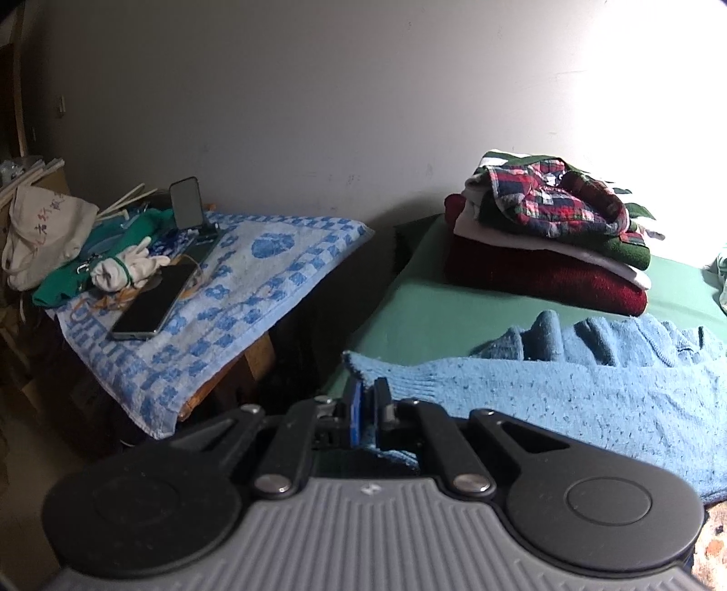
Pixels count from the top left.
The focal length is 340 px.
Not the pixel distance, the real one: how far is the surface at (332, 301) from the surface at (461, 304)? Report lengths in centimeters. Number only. 47.7
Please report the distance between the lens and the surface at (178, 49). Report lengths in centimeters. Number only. 52.5
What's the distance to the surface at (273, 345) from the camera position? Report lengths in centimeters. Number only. 58.1
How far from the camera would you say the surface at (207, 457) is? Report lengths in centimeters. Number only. 6.5
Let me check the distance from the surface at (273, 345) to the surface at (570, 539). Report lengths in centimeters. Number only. 58.2
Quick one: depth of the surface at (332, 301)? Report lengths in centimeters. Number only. 79.5
